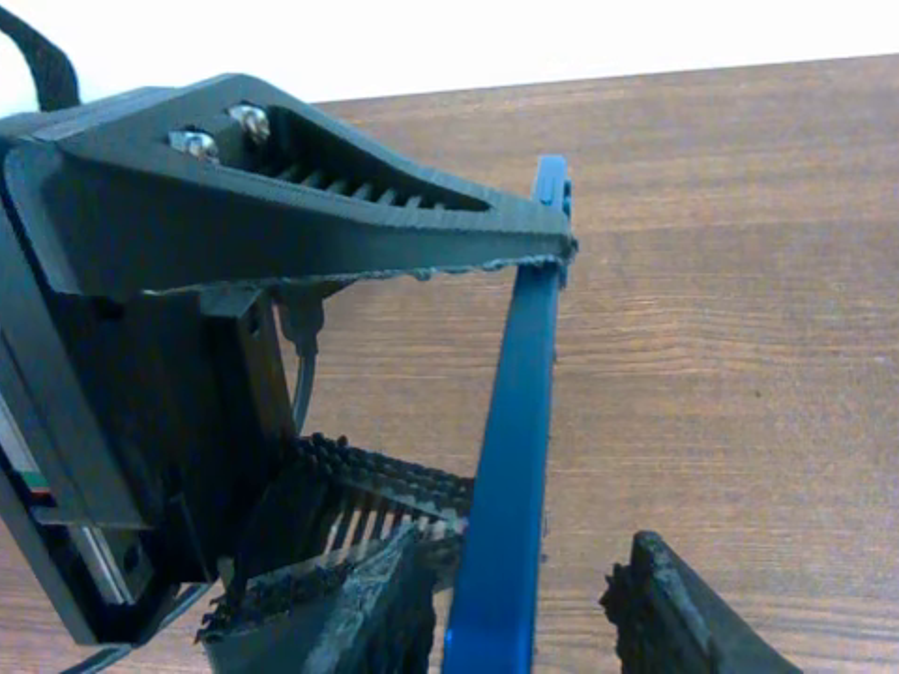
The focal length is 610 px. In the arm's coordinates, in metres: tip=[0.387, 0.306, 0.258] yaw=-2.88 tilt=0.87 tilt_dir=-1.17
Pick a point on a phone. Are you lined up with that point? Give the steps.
Phone: at (515, 431)
Where the gripper would land if lowered straight down: (526, 558)
Error right in the image ≈ -0.001 m
Error up in the image ≈ 0.017 m
Image right, in the arm's axes = (cos(yaw), sin(yaw)) = (cos(-2.88), sin(-2.88)) = (-0.966, -0.259)
Image up, in the arm's axes = (-sin(yaw), cos(yaw)) = (0.259, -0.966)
Move = error right × image right + error up × image up = -0.001 × (-0.966, -0.259) + 0.017 × (0.259, -0.966) = (0.005, -0.016) m
Goal = tip + move = (0.387, 0.306) + (0.005, -0.016) = (0.392, 0.290) m
Distance to move = √(0.005² + (-0.016)²) = 0.017 m
Lined up (within 0.02 m)? 0.017 < 0.02, so yes
